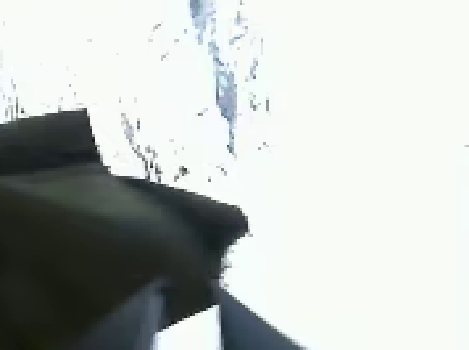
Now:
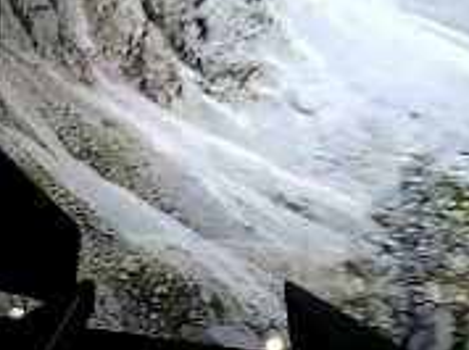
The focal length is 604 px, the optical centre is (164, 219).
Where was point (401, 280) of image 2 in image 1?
out of view
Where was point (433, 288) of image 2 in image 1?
out of view
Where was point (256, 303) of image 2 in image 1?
out of view
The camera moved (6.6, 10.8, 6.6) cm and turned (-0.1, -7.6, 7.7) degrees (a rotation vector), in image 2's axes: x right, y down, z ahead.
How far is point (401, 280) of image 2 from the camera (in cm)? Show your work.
Same point in image 1: out of view, so can't triangulate
Depth ≈ 25.1 cm
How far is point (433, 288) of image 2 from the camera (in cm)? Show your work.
Same point in image 1: out of view, so can't triangulate
Depth ≈ 24.8 cm
